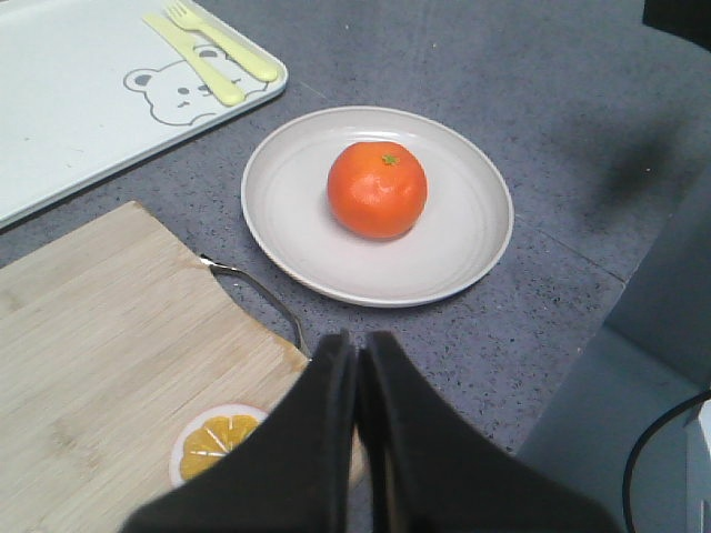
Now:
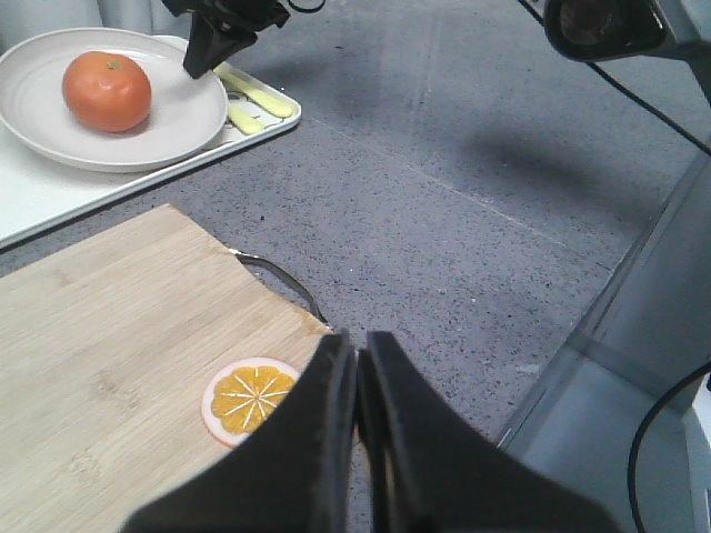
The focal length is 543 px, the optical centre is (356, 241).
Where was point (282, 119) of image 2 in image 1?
[266, 84]
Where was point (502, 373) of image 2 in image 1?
[502, 412]
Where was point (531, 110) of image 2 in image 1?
[547, 73]
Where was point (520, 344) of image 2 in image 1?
[522, 376]
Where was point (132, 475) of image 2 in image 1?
out of view
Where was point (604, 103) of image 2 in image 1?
[628, 65]
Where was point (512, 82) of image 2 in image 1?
[527, 36]
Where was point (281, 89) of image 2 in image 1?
[264, 44]
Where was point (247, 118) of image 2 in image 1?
[225, 82]
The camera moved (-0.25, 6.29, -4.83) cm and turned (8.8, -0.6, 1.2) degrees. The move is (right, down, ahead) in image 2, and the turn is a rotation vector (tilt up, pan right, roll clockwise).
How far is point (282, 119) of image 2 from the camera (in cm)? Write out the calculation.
Same point in image 1: (266, 84)
Lens distortion: small
Corrected for the turn = (266, 84) rotated by (-8.8, 0.6, -1.2) degrees = (272, 173)
Disparity in y = 173 - 119 = 54 px
Pixels from centre = 173 - 241 = -68 px
Depth = (focal length · move down - pixels from centre · move ahead) / disparity = (543 · 6.29 - (-68) · (-4.83)) / 54 = (3415.47 - 328.44) / 54 = 3087.03 / 54 = 57.2 cm
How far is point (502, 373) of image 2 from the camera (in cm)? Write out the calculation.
Same point in image 1: (502, 412)
Lens distortion: small
Corrected for the turn = (502, 412) rotated by (-8.8, 0.6, -1.2) degrees = (522, 506)
Disparity in y = 506 - 373 = 133 px
Pixels from centre = 506 - 241 = 265 px
Depth = (focal length · move down - pixels from centre · move ahead) / disparity = (543 · 6.29 - 265 · (-4.83)) / 133 = (3415.47 - (-1279.95)) / 133 = 4695.42 / 133 = 35.3 cm
